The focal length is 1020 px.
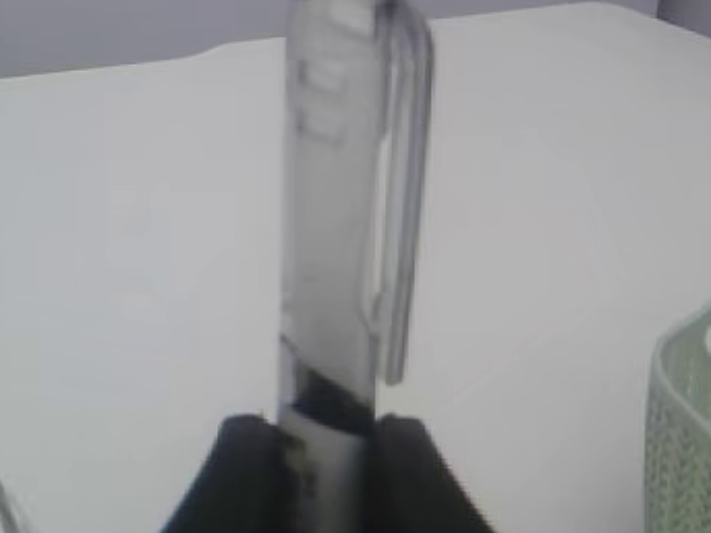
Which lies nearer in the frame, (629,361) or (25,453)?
(25,453)

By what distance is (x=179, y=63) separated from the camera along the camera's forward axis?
78.1 cm

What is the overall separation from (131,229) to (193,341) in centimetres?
11.3

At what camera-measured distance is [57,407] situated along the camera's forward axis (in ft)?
1.325

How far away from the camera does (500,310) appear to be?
0.487m

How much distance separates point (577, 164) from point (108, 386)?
35.1 cm

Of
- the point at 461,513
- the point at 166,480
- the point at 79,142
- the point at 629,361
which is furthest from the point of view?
the point at 79,142

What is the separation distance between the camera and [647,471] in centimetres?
29.8

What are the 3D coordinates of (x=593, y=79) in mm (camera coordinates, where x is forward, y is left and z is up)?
(794, -184, 144)

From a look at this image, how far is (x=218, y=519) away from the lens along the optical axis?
0.308ft

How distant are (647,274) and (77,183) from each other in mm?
319

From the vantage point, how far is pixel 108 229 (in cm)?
53.7

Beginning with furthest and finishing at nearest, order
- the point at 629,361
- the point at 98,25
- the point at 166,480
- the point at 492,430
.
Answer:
the point at 98,25 → the point at 629,361 → the point at 492,430 → the point at 166,480

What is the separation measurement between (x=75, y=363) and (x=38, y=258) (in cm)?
9.9

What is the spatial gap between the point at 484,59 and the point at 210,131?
274 millimetres

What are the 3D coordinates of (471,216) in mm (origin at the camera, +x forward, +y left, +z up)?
(574, -65, 28)

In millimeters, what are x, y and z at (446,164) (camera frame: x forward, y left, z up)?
(637, -57, 64)

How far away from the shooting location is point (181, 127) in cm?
66.8

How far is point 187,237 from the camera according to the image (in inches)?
21.03

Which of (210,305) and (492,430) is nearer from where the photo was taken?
(492,430)

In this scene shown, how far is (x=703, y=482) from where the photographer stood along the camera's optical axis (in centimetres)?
26.8

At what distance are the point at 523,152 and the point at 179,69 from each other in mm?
279

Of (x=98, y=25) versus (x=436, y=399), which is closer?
(x=436, y=399)
